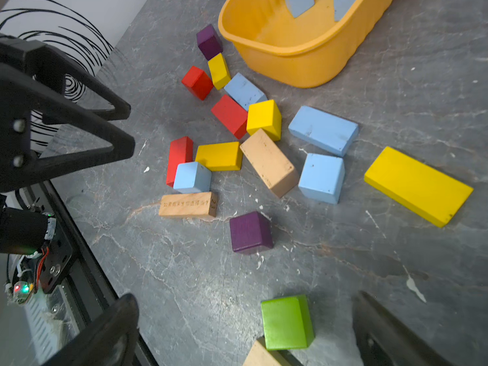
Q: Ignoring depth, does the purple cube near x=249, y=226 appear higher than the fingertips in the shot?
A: Yes
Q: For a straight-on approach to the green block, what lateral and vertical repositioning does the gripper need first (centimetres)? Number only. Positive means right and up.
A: [+3.1, -7.2]
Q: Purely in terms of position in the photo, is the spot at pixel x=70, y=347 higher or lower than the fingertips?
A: Lower
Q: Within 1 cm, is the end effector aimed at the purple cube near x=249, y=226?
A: No
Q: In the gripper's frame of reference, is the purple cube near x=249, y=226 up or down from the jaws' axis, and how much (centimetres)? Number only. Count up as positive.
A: -3.6
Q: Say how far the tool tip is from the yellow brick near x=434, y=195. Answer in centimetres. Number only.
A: 15.4
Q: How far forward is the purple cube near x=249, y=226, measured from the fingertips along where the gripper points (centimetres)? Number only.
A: 9.4
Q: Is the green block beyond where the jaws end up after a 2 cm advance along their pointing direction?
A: Yes
